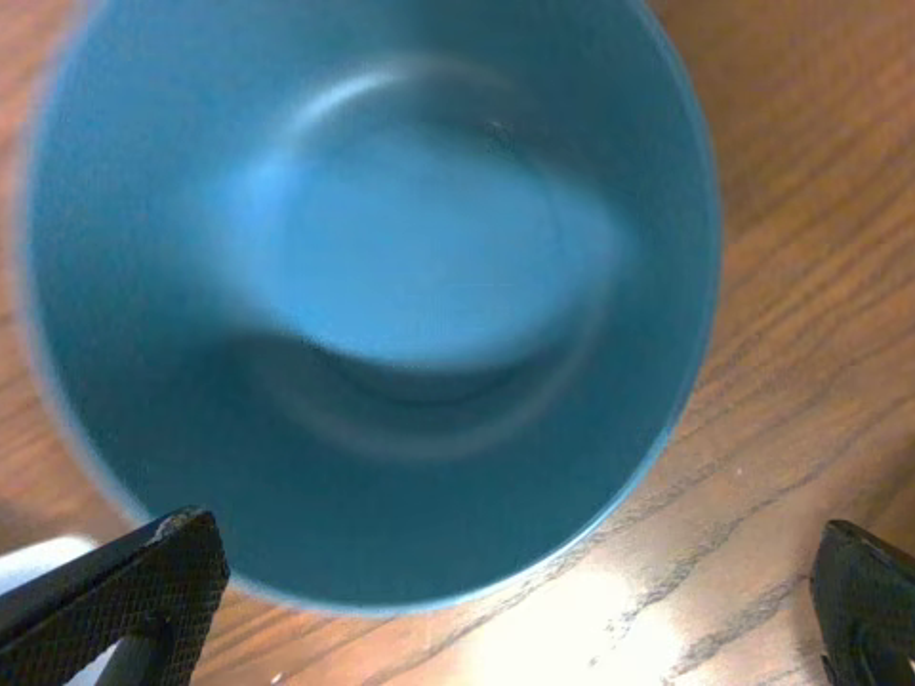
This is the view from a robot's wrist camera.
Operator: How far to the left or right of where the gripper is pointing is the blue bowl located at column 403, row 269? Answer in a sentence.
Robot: The off-center distance of the blue bowl located at column 403, row 269 from the gripper centerline is 3.6 cm left.
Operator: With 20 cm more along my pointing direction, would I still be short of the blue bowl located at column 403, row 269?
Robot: Nope
